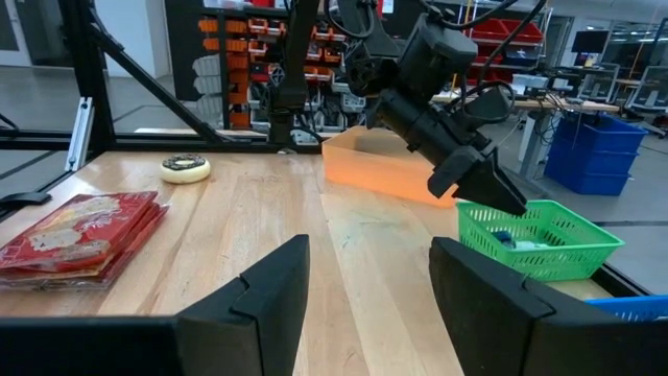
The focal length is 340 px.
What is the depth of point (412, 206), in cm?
56.2
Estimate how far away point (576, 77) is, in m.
3.130
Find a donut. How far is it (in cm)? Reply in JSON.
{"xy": [186, 167], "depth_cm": 59.0}
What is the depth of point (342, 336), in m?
0.306
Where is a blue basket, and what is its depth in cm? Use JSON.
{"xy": [603, 134], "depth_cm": 254.8}
